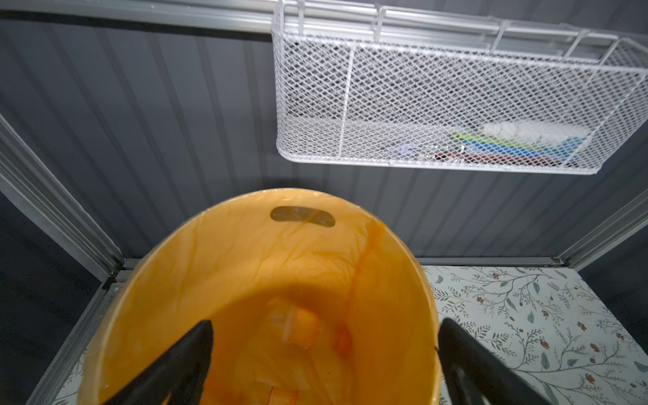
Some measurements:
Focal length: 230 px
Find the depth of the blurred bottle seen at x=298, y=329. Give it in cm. 34.8 cm, roughly.
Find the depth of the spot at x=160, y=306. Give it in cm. 22.2 cm, roughly.
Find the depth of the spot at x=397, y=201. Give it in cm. 48.4 cm, roughly.
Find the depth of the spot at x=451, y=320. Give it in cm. 9.1 cm, roughly.
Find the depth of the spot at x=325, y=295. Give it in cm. 36.3 cm, roughly.
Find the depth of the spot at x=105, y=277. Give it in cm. 53.3 cm, roughly.
